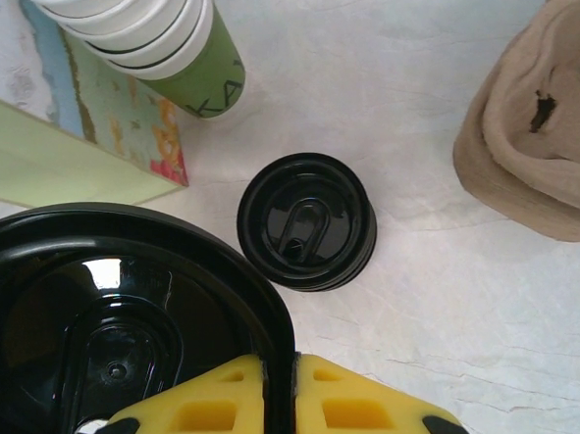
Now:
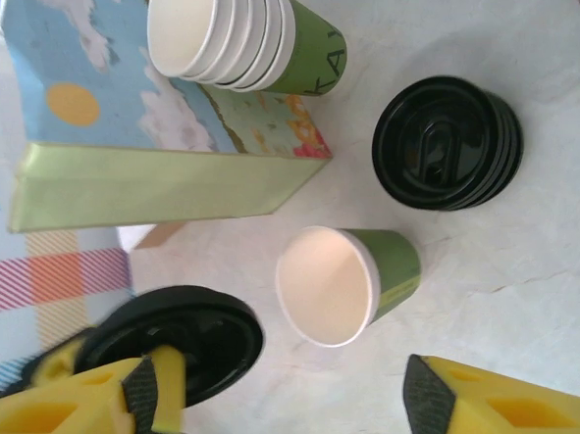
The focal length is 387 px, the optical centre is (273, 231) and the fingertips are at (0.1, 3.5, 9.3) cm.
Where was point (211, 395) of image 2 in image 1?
out of view
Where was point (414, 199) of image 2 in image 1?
[266, 266]
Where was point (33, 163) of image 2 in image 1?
out of view
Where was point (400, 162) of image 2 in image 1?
[263, 222]
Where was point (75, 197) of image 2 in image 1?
out of view
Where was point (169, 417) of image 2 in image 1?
out of view
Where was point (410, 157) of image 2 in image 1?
[274, 221]
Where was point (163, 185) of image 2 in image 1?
out of view
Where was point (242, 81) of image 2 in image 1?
[123, 58]
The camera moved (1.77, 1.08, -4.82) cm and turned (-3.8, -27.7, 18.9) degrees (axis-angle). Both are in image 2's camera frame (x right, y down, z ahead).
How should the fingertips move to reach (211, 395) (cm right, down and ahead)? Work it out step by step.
In image 1: out of view, so can't triangulate
Estimated depth ≈ 21.1 cm
Right of the camera = (x - centre x) * depth / focal length = (211 - 273) * 21.1 / 387 = -3.4 cm
Down from the camera = (y - centre y) * depth / focal length = (395 - 231) * 21.1 / 387 = 8.9 cm
Offset = (right, down, depth) - fingertips = (-3.4, 8.9, 21.1) - (0.1, 3.5, 9.3) = (-3.5, 5.4, 11.8) cm
Between the fingers? no
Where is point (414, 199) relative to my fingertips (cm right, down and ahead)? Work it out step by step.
In image 1: (266, 266)
Lens distortion: small
Corrected for the turn = (266, 266) rotated by (3.8, 27.7, -18.9) degrees = (473, 210)
Disparity in x = 473 - 414 = 59 px
Pixels from centre = 473 - 273 = 200 px
Depth = (focal length * move right - pixels from centre * move ahead) / disparity = (387 * 1.77 - 200 * (-4.82)) / 59 = (684.99 - (-964)) / 59 = 1648.99 / 59 = 27.9 cm
Right of the camera = (x - centre x) * depth / focal length = (414 - 273) * 27.9 / 387 = 10.2 cm
Down from the camera = (y - centre y) * depth / focal length = (199 - 231) * 27.9 / 387 = -2.3 cm
Offset = (right, down, depth) - fingertips = (10.2, -2.3, 27.9) - (0.1, 3.5, 9.3) = (10.1, -5.8, 18.6) cm
Between the fingers? no
